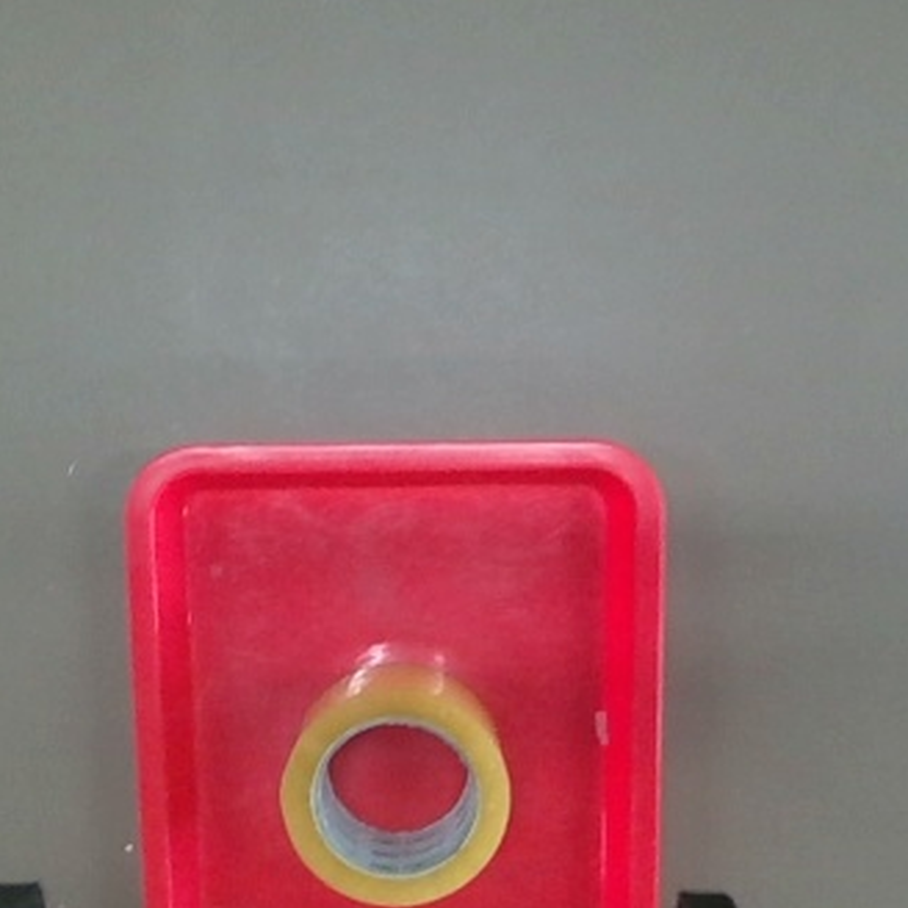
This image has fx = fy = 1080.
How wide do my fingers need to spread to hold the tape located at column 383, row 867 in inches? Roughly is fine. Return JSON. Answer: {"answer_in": 4}
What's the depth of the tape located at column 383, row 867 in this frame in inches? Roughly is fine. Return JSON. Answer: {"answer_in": 21}
